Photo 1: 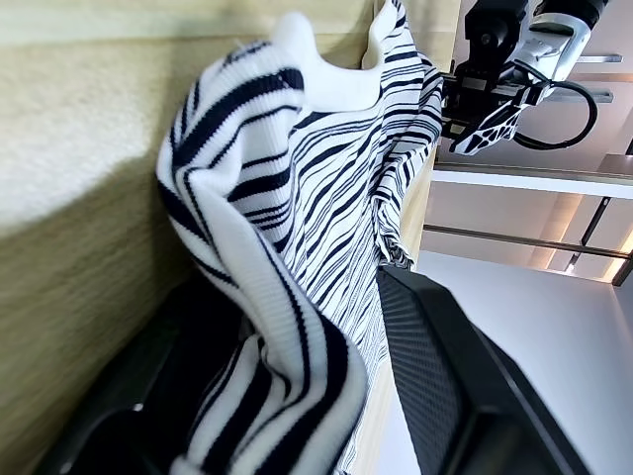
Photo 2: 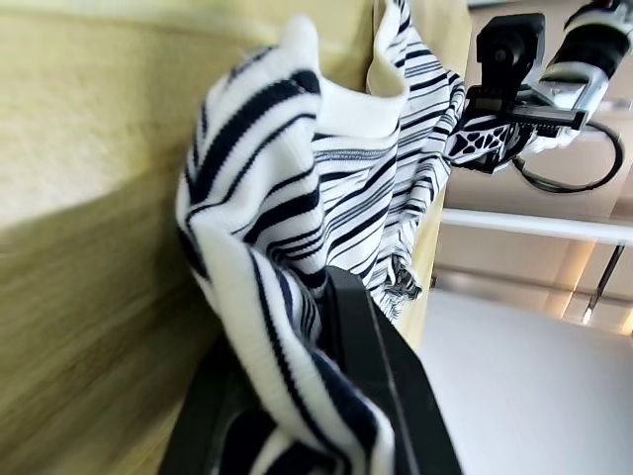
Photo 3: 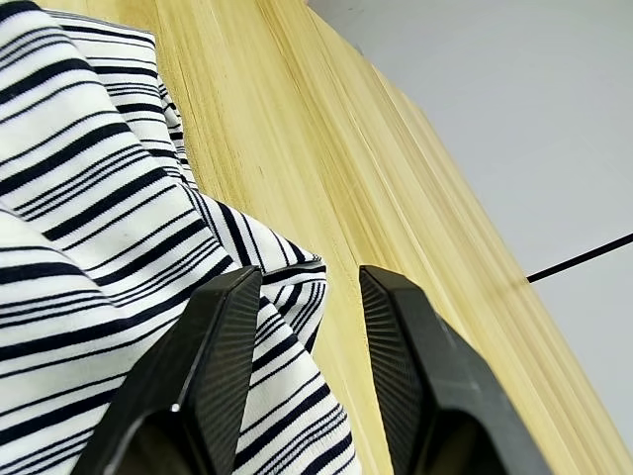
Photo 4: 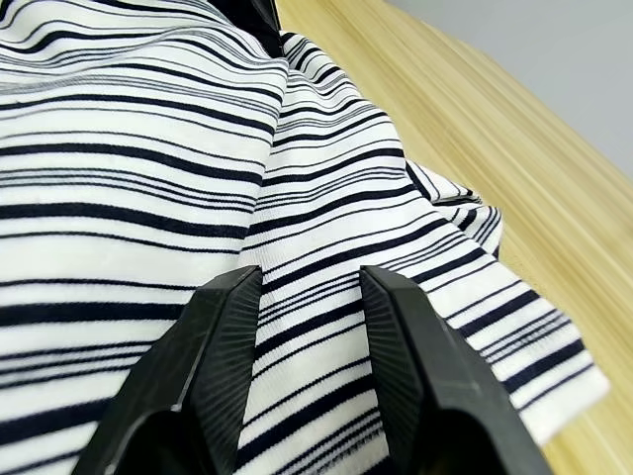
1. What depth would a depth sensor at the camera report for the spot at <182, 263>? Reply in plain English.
The depth is 3.7 in.
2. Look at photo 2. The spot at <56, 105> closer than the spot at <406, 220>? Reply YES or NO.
YES
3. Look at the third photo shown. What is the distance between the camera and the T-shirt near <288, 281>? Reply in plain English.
It's about 5.6 in away.
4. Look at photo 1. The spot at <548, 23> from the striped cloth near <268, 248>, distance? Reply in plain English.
About 18.5 in, straight-line.
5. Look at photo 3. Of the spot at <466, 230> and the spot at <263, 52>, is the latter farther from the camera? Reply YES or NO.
NO
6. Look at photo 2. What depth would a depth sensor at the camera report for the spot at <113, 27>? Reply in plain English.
Roughly 2.1 in.
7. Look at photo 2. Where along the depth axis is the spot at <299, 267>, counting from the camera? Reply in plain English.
Its depth is about 2.8 in.
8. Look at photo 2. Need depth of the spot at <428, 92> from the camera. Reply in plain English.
It's about 7.4 in away.
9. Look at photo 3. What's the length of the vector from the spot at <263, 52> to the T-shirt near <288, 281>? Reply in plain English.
Roughly 11.4 in.
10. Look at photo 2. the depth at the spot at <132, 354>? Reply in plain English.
Roughly 2.7 in from the viewpoint.
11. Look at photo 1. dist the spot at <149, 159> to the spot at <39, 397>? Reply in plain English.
It's about 1.8 in.
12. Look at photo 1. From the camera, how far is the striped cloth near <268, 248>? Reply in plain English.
The depth is 2.3 in.
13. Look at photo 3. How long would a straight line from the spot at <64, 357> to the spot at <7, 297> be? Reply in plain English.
About 0.9 in, straight-line.
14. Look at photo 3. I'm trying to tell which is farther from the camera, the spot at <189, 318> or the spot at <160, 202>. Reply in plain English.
Probably the spot at <160, 202>.
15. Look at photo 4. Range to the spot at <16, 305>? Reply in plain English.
It's roughly 2.6 in from the lens.
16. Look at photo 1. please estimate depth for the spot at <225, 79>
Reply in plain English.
The spot at <225, 79> sits about 2.4 in away.
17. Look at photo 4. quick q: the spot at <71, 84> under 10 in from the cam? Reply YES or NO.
YES
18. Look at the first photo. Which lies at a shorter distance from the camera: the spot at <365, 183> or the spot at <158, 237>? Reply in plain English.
The spot at <158, 237> sits closer.
